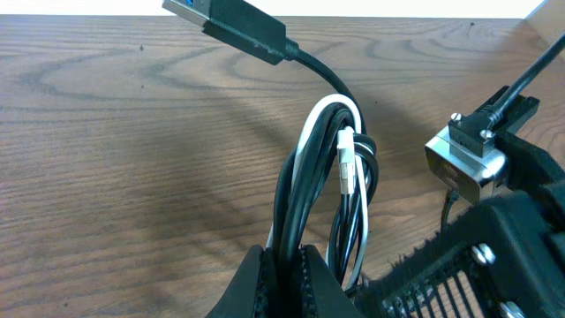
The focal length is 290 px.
- the depth at the point at <93, 257>?
- 23.0 cm
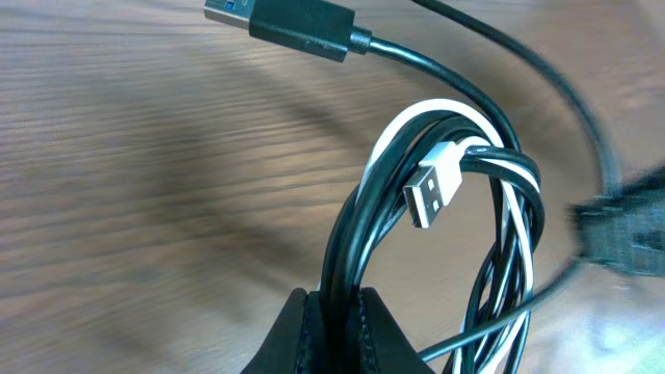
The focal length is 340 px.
- the depth at the point at <278, 196>?
- 27.2 cm
